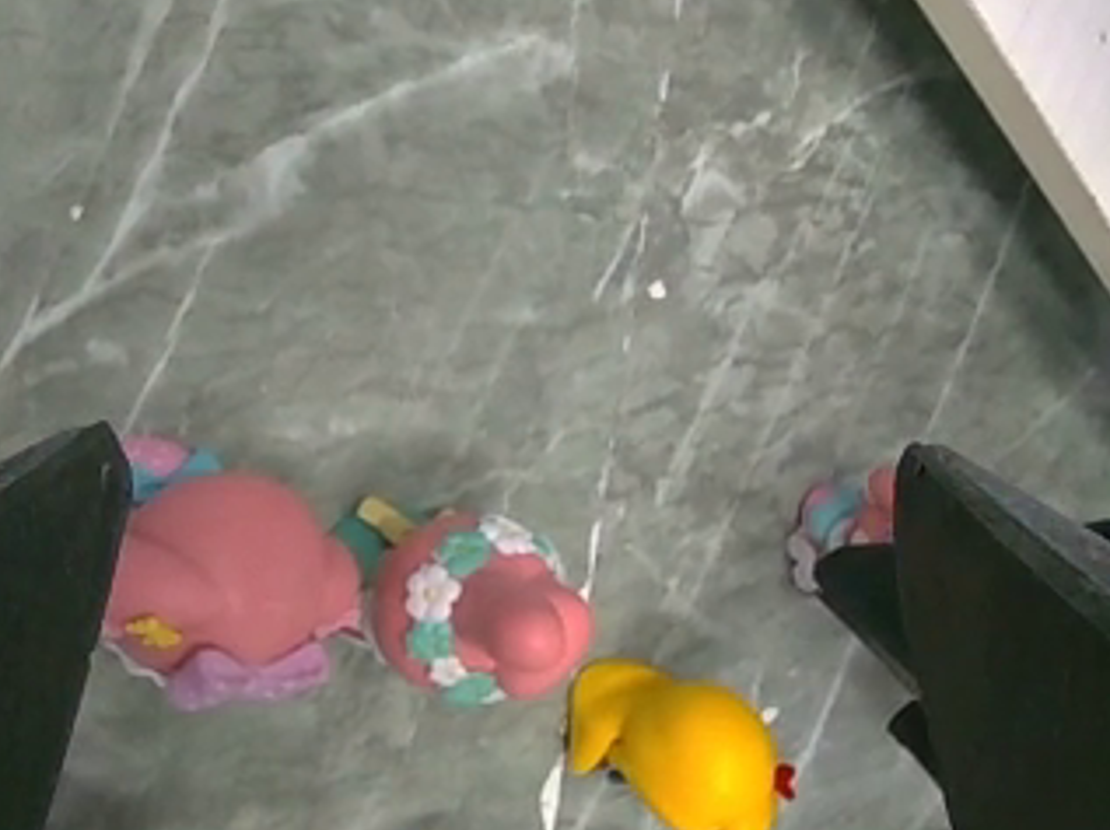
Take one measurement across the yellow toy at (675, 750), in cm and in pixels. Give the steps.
True span ≈ 3.4 cm
Endpoints: (646, 801), (715, 684)
Span in pixels = √((715 − 646)² + (801 − 684)²) = 136 px
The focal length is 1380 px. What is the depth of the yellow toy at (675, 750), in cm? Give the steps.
Depth = focal length × true span / span in pixels = 1380 × 3.4 / 136 = 34.5 cm
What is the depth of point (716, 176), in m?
0.397
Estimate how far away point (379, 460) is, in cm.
32.8
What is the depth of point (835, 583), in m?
0.350
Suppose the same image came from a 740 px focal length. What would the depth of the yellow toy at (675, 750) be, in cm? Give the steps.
Depth = focal length × true span / span in pixels = 740 × 3.4 / 136 = 18.5 cm
